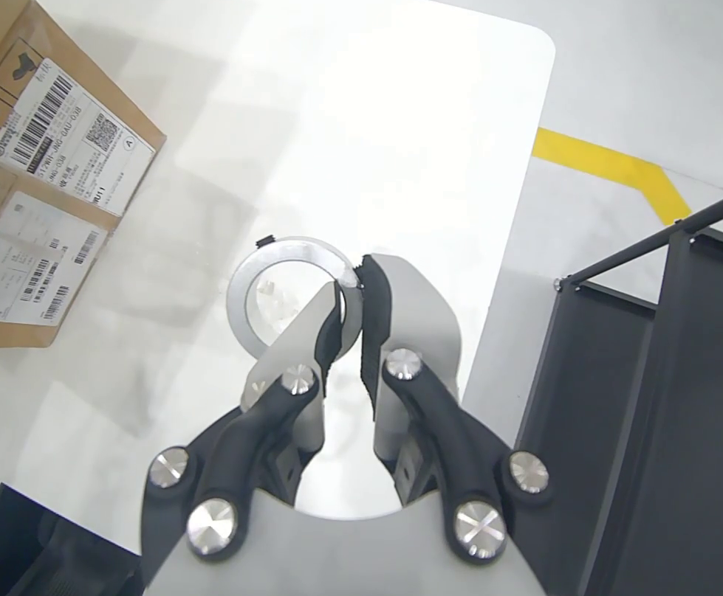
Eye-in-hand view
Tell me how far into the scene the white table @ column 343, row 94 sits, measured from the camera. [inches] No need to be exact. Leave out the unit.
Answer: 13
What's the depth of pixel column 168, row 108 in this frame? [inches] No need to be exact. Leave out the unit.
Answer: 14
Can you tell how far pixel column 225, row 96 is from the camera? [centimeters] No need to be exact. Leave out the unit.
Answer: 34
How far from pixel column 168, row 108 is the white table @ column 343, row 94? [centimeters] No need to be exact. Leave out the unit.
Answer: 18
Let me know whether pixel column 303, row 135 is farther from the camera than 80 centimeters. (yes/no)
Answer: No.
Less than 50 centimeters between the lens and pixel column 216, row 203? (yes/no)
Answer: Yes.
